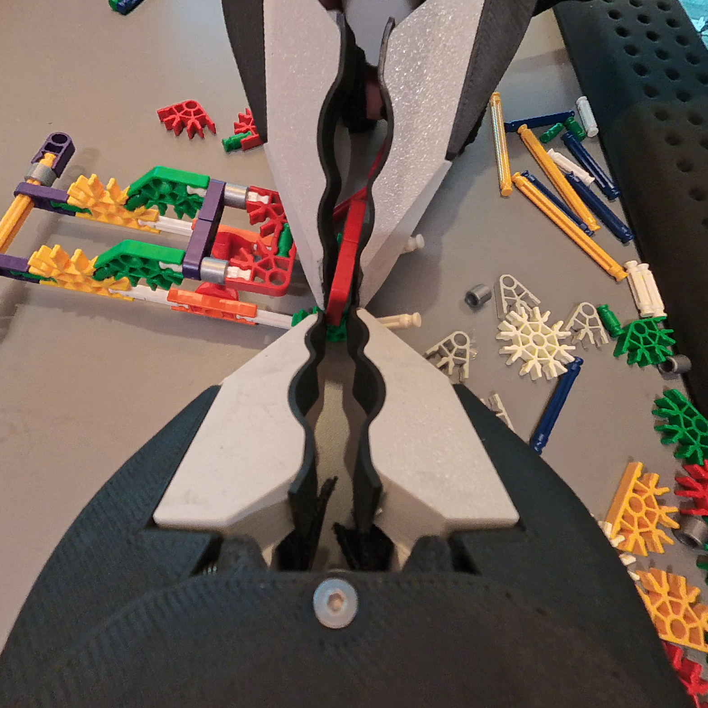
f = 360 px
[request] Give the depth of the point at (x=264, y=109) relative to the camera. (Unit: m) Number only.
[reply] 0.118
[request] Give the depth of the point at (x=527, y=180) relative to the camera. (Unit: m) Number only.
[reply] 0.221
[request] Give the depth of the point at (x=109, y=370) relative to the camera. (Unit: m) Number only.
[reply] 0.152
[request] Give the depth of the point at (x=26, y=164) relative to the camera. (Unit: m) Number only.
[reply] 0.181
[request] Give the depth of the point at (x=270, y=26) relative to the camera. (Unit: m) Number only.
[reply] 0.110
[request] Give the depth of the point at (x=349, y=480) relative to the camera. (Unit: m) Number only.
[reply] 0.151
